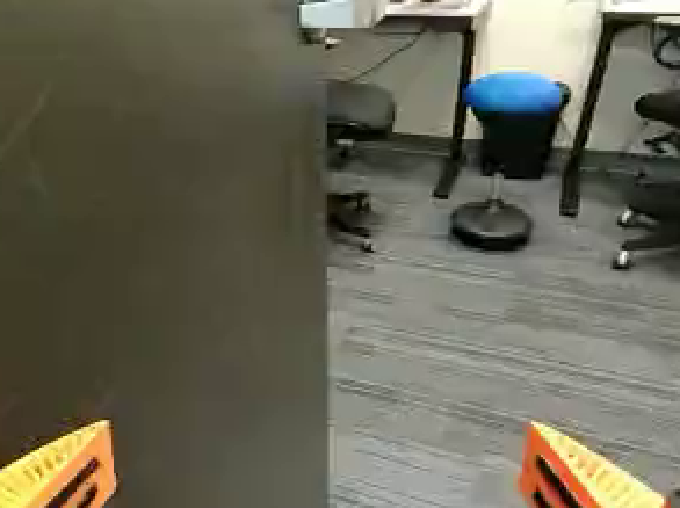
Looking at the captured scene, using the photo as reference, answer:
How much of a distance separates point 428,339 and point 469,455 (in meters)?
0.454

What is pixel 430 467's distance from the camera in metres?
1.266

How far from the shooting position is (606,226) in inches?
92.81

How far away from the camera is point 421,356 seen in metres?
1.626

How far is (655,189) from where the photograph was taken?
2.567 metres

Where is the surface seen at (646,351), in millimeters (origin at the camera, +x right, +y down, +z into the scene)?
(887, 287, 1647)

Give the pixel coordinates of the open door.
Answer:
(26,126)

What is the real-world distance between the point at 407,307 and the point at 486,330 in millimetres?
262

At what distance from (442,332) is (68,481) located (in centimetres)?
162.6

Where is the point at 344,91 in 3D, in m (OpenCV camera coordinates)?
(0.010, -0.593, 2.114)

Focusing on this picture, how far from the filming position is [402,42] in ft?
9.673

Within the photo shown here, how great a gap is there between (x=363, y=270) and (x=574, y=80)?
152.0 centimetres

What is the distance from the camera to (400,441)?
1333 mm

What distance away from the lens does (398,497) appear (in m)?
1.191

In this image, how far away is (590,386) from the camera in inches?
59.87
